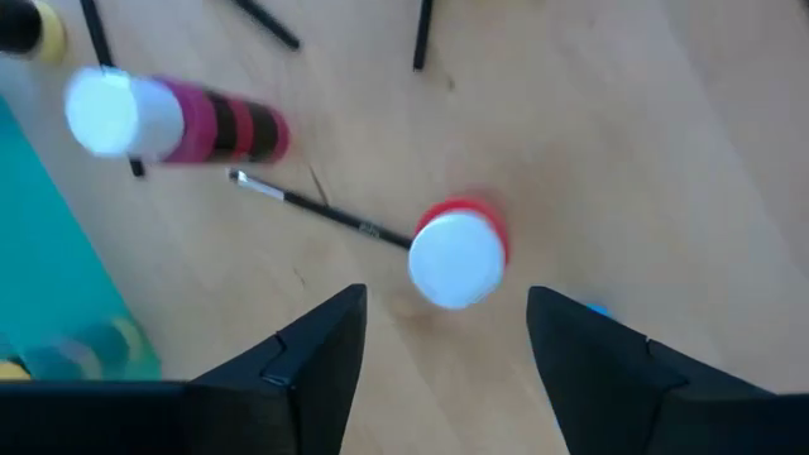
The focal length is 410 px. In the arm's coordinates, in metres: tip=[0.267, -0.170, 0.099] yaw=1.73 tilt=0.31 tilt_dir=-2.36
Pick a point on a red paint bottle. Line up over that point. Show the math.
Red paint bottle: at (458, 254)
Going straight down, the gripper lands at: (448, 295)
Error right in the picture ≈ 0.002 m
Error up in the picture ≈ 0.012 m
Picture right, in the arm's axes = (cos(yaw), sin(yaw)) = (cos(1.73), sin(1.73)) = (-0.159, 0.987)
Picture up, in the arm's axes = (-sin(yaw), cos(yaw)) = (-0.987, -0.159)
Move = error right · picture right + error up · picture up = 0.002 · (-0.159, 0.987) + 0.012 · (-0.987, -0.159) = (-0.012, 0.000) m
Goal = tip + move = (0.267, -0.170) + (-0.012, 0.000) = (0.255, -0.170) m
Length of the move = √((-0.012)² + 0.000²) = 0.012 m
Lined up to begin with (within 0.02 m)? 0.012 < 0.02, so yes
